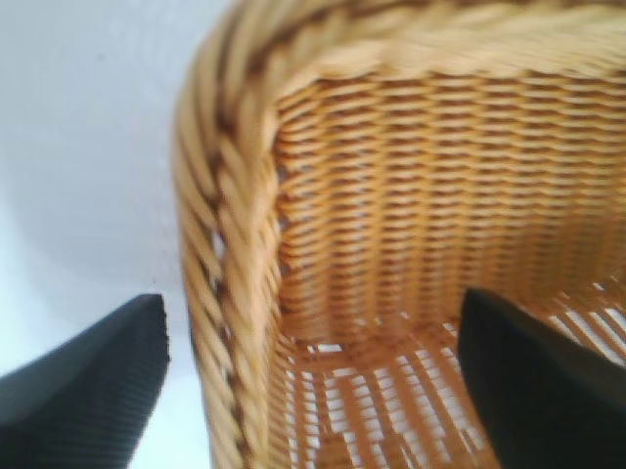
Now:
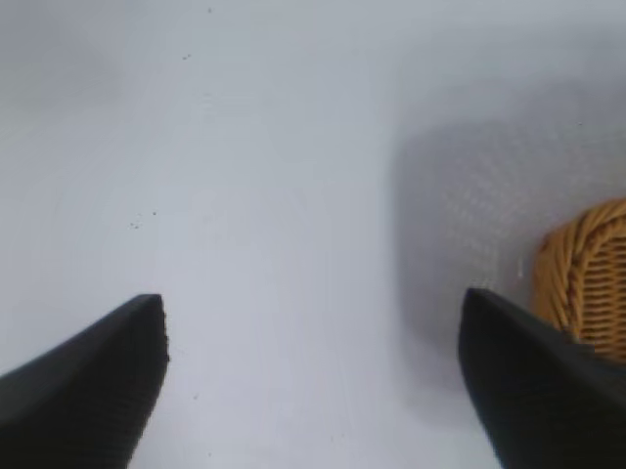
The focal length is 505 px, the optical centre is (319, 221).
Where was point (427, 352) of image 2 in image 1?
[74, 293]
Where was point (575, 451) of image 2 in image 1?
on the gripper
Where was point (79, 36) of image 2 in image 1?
out of view
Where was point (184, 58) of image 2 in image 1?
out of view
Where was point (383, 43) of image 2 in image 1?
out of view
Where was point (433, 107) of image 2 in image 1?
out of view
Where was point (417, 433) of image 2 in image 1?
hidden
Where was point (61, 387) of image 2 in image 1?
on the gripper
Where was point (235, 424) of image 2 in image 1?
out of view
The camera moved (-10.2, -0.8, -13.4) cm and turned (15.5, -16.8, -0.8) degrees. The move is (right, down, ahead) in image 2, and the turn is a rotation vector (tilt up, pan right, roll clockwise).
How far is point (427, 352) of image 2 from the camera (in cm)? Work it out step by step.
Same point in image 1: (74, 293)
Lens distortion: small
Corrected for the turn = (74, 293) rotated by (-15.5, 16.8, 0.8) degrees = (226, 426)
Shift in x = 226 - 427 = -201 px
Pixels from centre = 226 - 319 = -93 px
Depth = (focal length · move right - pixels from centre · move ahead) / shift = (505 · (-10.2) - (-93) · (-13.4)) / (-201) = (-5151 - 1246.2) / (-201) = -6397.2 / (-201) = 31.8 cm
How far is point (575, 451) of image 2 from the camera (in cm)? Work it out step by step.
Same point in image 1: it moves with the camera, so can't triangulate
Depth by eye ≈ 7.6 cm
